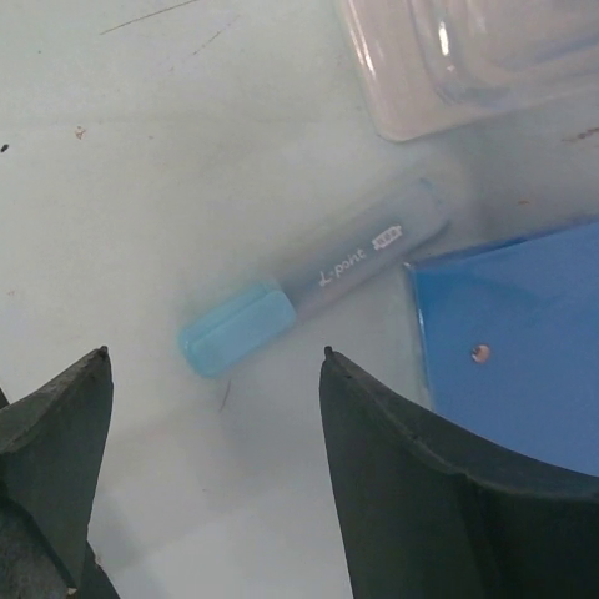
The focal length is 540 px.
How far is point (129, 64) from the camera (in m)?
0.198
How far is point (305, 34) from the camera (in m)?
0.205
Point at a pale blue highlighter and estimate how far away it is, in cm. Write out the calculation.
Pixel: (368, 243)
Edge pixels: (187, 358), (439, 199)
Size in the image = √((439 - 187)² + (358 - 199)²) = 298 px
Real size ≈ 12.0 cm
Depth = focal length · real size / size in the image = 540 · 12.0 / 298 = 21.7 cm
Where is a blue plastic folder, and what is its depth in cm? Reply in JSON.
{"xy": [580, 317], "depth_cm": 22.6}
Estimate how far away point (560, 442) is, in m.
0.233
